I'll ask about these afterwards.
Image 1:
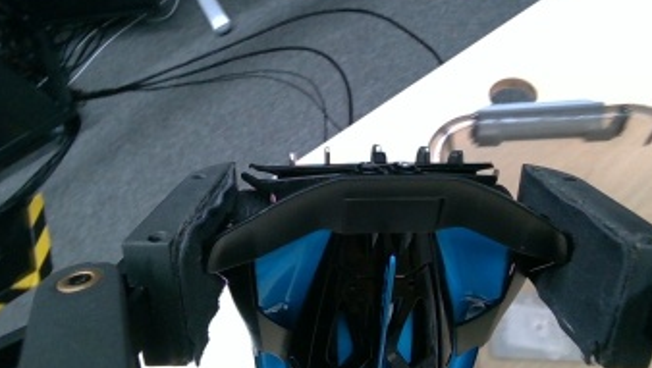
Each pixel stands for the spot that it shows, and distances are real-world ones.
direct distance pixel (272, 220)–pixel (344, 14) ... 1.582 m.
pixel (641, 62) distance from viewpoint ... 0.420 m.
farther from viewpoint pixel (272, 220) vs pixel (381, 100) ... Pixel (381, 100).
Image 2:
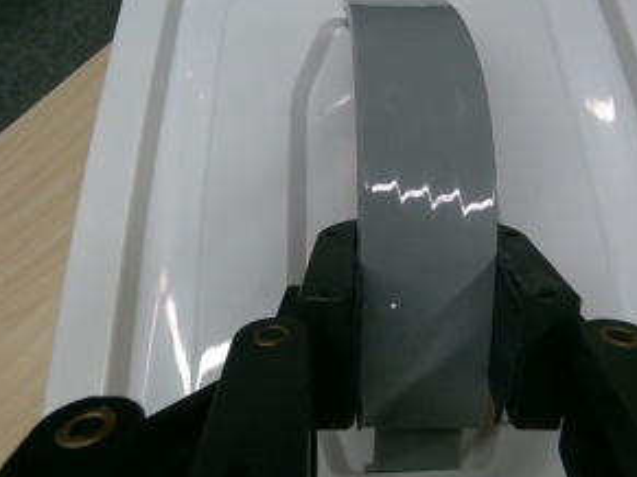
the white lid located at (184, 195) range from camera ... 0.174 m.
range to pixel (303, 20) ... 0.190 m.
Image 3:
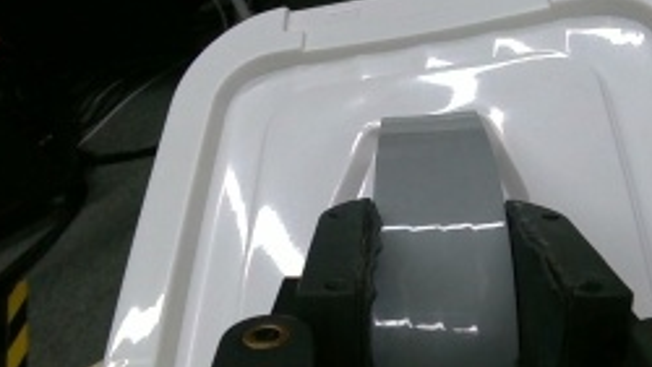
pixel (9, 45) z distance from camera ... 1.850 m.
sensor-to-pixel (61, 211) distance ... 1.663 m.
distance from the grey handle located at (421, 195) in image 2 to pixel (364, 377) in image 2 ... 0.036 m.
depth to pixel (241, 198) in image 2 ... 0.172 m.
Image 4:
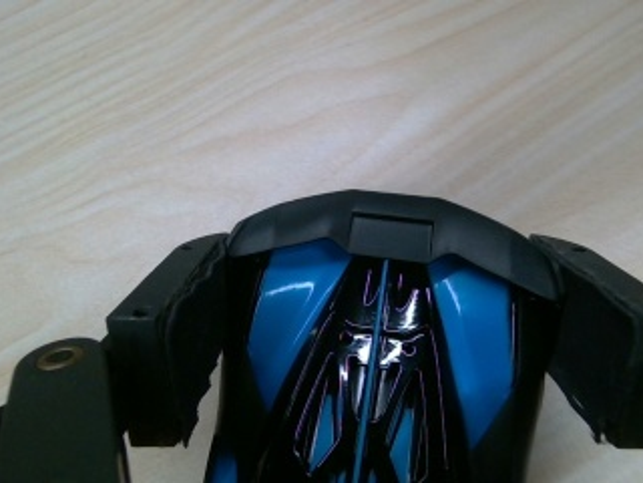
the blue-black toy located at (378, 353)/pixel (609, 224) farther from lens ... Pixel (609, 224).
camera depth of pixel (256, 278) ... 0.083 m.
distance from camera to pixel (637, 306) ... 0.062 m.
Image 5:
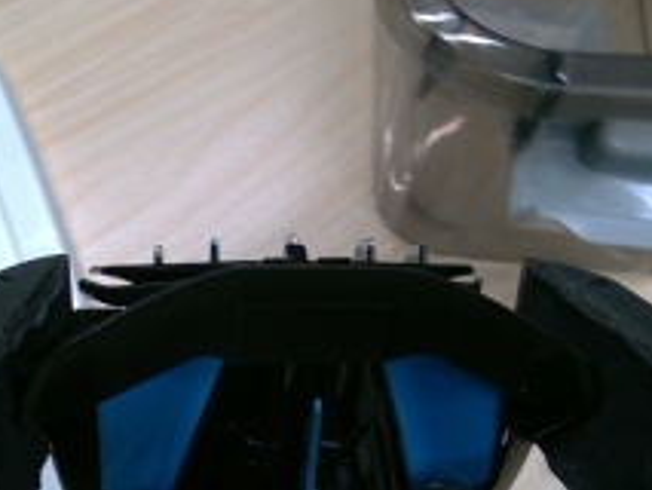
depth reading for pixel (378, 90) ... 0.284 m.
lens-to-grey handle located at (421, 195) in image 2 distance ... 0.088 m.
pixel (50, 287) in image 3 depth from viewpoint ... 1.512 m.
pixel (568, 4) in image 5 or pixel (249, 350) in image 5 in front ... Pixel (249, 350) in image 5.
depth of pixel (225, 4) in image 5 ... 0.303 m.
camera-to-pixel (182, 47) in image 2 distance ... 0.195 m.
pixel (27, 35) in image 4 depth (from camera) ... 0.169 m.
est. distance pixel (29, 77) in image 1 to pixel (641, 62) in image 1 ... 1.776 m.
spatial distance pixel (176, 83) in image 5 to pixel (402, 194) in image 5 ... 0.107 m.
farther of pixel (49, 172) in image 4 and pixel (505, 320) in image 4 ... Pixel (49, 172) in image 4.
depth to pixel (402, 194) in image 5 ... 0.266 m.
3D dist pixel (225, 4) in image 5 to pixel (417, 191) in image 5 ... 0.126 m.
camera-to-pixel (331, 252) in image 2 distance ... 0.092 m.
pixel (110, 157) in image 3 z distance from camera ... 1.785 m.
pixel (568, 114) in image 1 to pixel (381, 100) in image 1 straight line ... 1.025 m.
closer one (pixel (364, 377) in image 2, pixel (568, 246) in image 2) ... Pixel (364, 377) in image 2.
